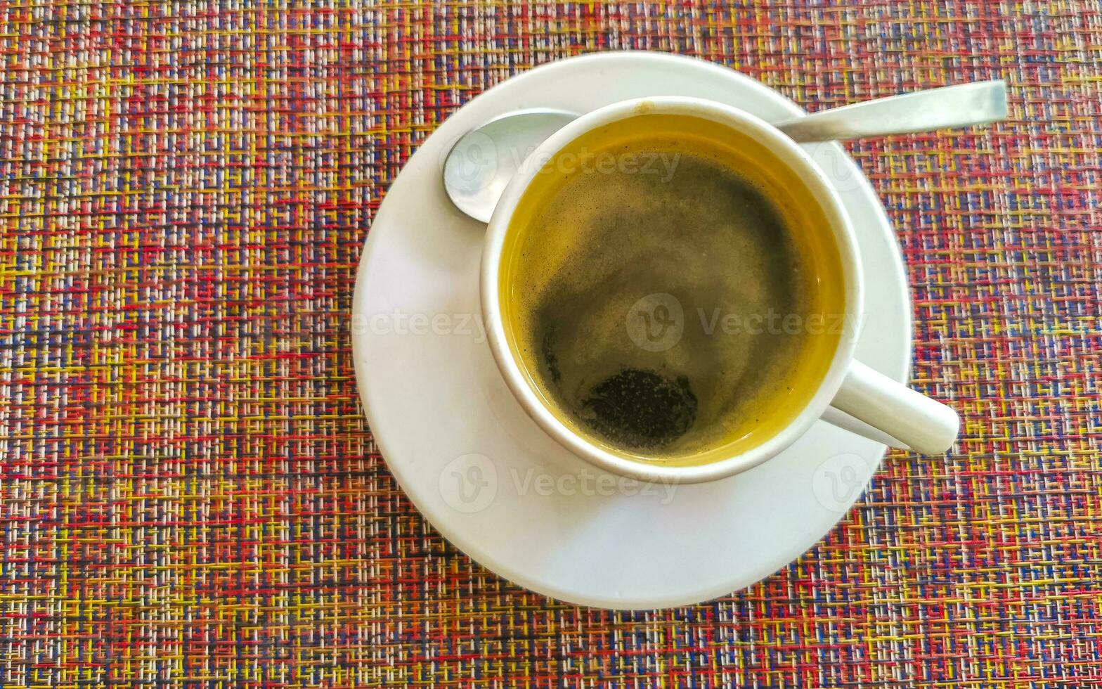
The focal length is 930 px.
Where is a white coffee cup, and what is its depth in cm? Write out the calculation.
Pixel: (841, 372)
Edge pixels: (507, 190), (950, 441)
Size in pixels = sqrt((950 - 507)**2 + (441 - 190)**2) = 509 px
Physical size ~ 11.9 cm
Distance from the camera = focal length * physical size / size in pixels = 930 * 11.9 / 509 = 21.7 cm
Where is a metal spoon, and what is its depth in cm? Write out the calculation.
Pixel: (841, 124)
Edge pixels: (444, 163), (1004, 102)
Size in pixels = sqrt((1004 - 444)**2 + (163 - 102)**2) = 563 px
Physical size ~ 14.7 cm
Distance from the camera = focal length * physical size / size in pixels = 930 * 14.7 / 563 = 24.3 cm
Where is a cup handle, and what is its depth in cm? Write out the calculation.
Pixel: (895, 411)
Edge pixels: (841, 387), (956, 439)
Size in pixels = sqrt((956 - 841)**2 + (439 - 387)**2) = 126 px
Physical size ~ 2.9 cm
Distance from the camera = focal length * physical size / size in pixels = 930 * 2.9 / 126 = 21.4 cm
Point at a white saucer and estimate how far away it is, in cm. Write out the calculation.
Pixel: (529, 467)
Edge pixels: (384, 203), (785, 564)
Size in pixels = sqrt((785 - 384)**2 + (564 - 203)**2) = 540 px
Physical size ~ 14.5 cm
Distance from the camera = focal length * physical size / size in pixels = 930 * 14.5 / 540 = 25.0 cm
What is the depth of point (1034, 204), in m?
0.308
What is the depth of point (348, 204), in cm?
30.1
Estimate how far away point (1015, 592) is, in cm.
30.0
